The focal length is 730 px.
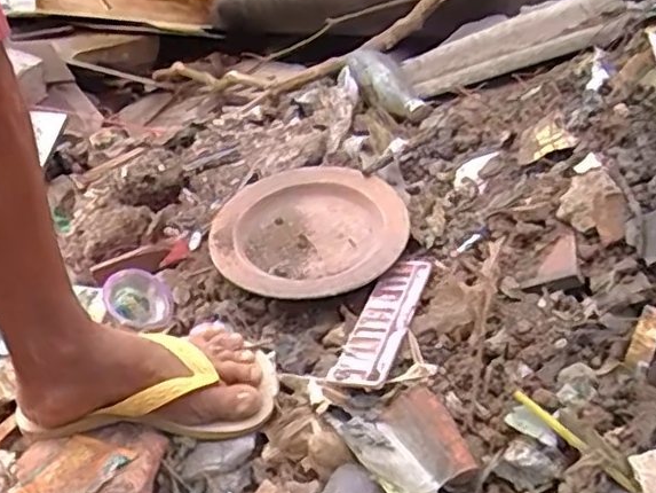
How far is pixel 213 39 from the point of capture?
174.6cm

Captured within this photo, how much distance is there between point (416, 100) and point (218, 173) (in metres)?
0.270

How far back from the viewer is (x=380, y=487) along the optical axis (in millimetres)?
516

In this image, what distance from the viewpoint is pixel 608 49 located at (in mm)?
709

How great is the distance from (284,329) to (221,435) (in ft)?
0.380

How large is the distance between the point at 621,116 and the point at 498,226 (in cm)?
13.8

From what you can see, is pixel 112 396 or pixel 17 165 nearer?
pixel 17 165

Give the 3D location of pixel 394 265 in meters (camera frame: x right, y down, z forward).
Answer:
(0.063, 0.018, 0.689)

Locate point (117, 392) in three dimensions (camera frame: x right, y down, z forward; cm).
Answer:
(-17.5, 12.1, 60.1)

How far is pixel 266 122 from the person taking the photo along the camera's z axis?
111.2 cm

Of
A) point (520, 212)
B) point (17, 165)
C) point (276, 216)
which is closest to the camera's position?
point (17, 165)

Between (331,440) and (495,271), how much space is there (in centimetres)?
19.4

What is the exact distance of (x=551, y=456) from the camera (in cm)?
52.5

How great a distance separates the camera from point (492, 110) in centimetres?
87.6

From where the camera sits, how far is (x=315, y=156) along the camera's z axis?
84.4cm

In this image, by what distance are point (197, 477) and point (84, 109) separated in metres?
0.979

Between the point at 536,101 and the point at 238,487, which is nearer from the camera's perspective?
the point at 238,487

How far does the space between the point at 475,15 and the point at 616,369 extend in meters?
0.671

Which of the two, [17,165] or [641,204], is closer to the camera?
[17,165]

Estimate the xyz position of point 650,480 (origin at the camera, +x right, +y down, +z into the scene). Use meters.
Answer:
(0.202, 0.147, 0.464)

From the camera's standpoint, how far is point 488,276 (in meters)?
0.609

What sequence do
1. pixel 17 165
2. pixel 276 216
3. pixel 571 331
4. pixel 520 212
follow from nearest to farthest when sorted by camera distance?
pixel 17 165
pixel 571 331
pixel 520 212
pixel 276 216

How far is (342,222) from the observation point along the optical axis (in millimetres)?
740
